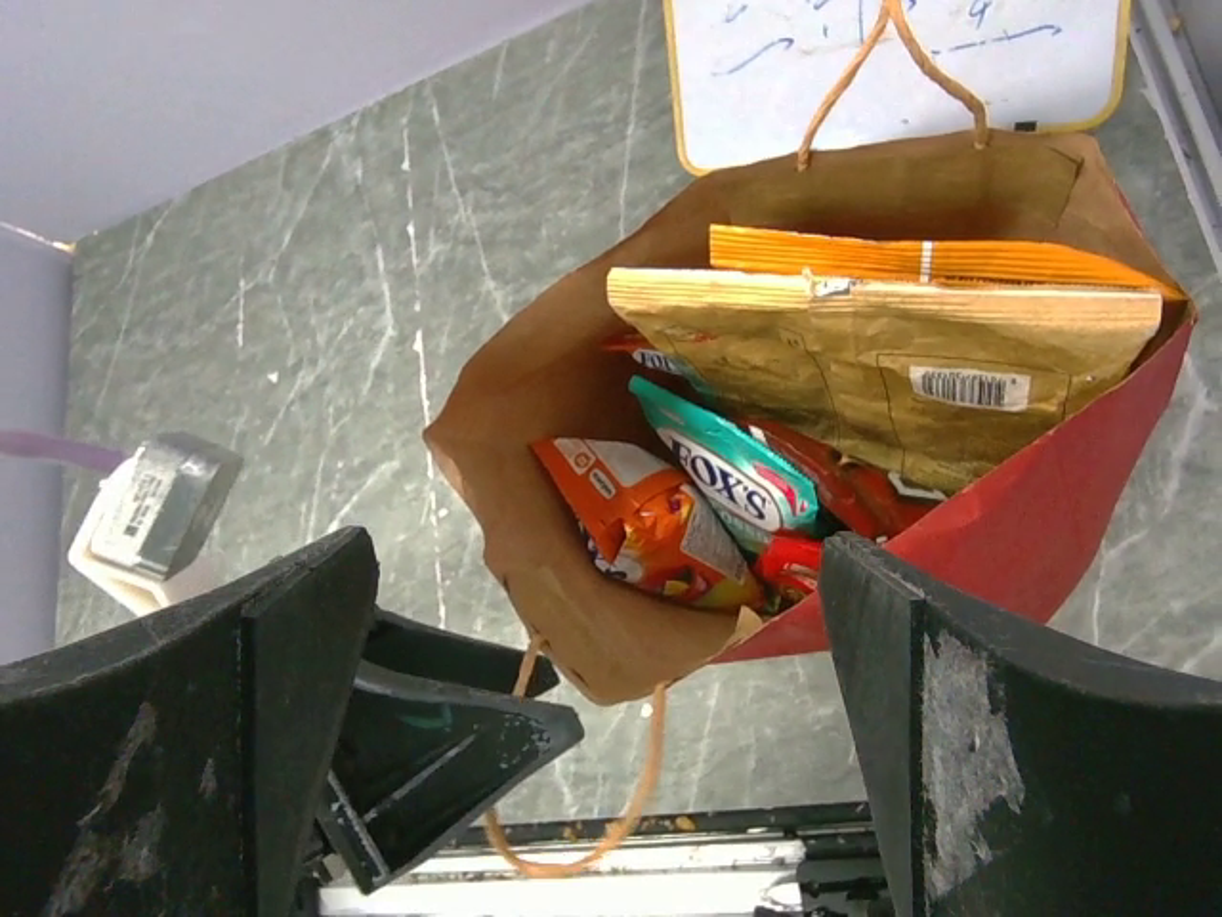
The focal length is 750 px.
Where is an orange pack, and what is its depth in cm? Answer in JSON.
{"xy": [917, 258], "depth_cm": 28.5}
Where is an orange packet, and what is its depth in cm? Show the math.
Location: (640, 518)
Opposite edges: (595, 560), (698, 491)
Size in pixels = sqrt((698 - 595)**2 + (560 - 491)**2) = 124 px
Real size ~ 7.4 cm
Depth = focal length * real size / size in pixels = 750 * 7.4 / 124 = 44.8 cm
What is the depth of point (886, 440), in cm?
38.6
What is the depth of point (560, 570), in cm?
40.7
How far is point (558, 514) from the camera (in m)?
0.449
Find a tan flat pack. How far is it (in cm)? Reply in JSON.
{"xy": [879, 352], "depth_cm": 30.8}
